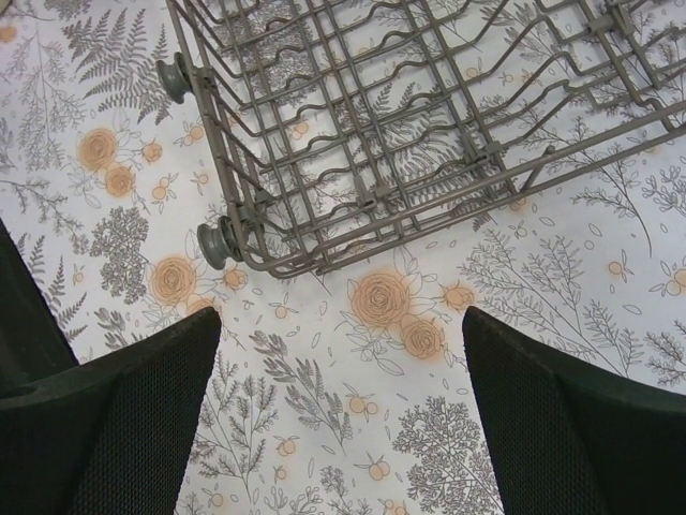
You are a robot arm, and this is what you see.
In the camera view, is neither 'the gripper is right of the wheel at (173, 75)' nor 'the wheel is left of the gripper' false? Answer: Yes
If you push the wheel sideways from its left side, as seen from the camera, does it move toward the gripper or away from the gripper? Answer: Toward the gripper
